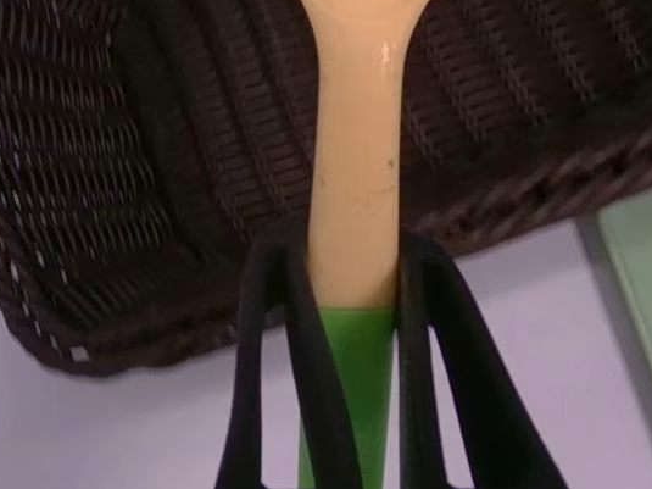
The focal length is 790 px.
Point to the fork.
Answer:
(356, 139)

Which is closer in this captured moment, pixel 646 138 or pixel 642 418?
pixel 646 138

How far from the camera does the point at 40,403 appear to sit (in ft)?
1.201

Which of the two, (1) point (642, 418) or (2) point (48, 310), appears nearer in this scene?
(2) point (48, 310)

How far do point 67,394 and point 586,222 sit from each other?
9.59 inches

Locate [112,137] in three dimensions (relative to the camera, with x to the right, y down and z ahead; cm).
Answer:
(-9.1, -4.6, 33.5)

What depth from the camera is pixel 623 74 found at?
30.7 centimetres

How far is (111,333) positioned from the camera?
24.9 cm

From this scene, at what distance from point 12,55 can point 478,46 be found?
0.183m

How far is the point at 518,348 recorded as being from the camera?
1.045 ft

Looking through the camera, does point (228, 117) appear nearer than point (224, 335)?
No

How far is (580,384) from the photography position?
311mm

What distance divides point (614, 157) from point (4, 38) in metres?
0.226

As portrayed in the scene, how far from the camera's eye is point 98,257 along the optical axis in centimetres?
29.6

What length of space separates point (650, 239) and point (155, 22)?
22.9 centimetres

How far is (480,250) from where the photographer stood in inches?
8.89

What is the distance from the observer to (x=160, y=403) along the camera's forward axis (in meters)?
0.352

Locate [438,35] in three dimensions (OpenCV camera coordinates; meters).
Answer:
(0.045, -0.084, 0.325)
